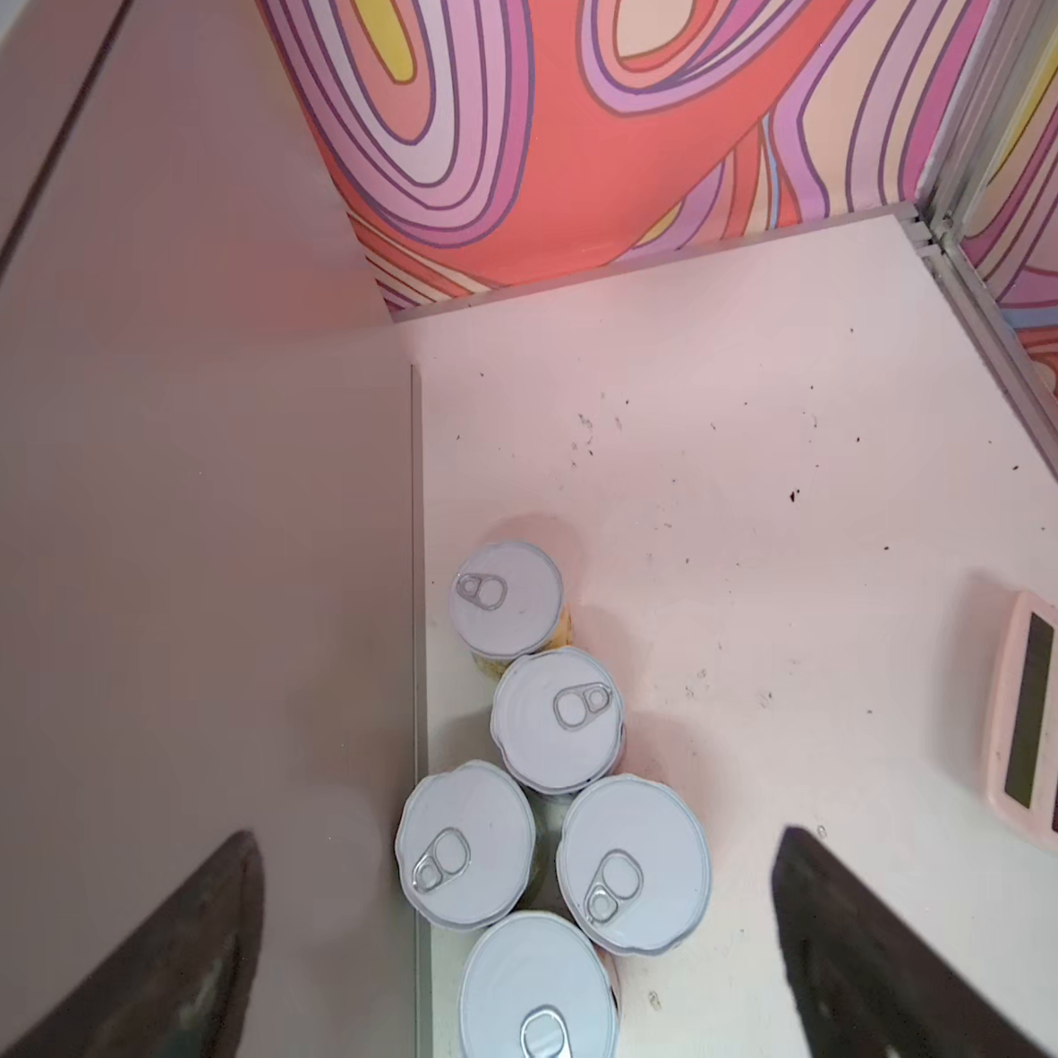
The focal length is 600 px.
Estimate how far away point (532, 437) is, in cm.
50.5
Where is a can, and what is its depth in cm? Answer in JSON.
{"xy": [539, 1007], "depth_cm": 27.7}
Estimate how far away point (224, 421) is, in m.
0.223
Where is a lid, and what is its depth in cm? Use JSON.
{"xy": [635, 850], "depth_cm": 29.9}
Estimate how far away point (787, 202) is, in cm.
57.0
